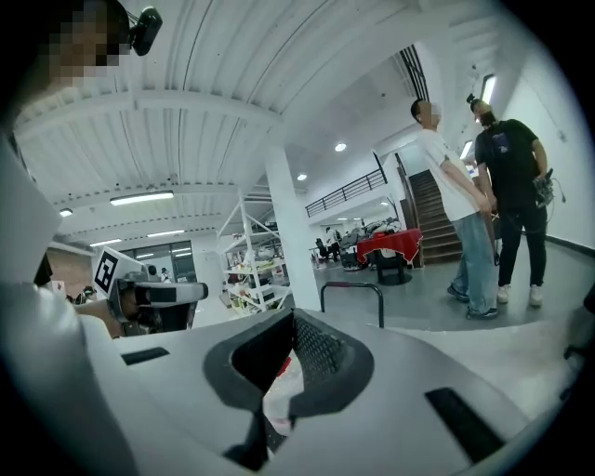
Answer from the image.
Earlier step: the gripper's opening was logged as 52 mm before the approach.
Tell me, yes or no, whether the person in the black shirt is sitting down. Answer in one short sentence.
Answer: No, the person in the black shirt is standing.
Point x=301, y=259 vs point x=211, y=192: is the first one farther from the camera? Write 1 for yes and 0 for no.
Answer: 0
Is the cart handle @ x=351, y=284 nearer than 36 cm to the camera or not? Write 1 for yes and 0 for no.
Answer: 0
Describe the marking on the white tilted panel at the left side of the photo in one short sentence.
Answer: It has a black square marker with a white shape inside it.
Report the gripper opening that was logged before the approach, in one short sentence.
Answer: The logged gripper opening was 52 mm.
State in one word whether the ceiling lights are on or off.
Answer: On
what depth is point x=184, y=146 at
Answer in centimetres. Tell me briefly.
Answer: 146 cm.
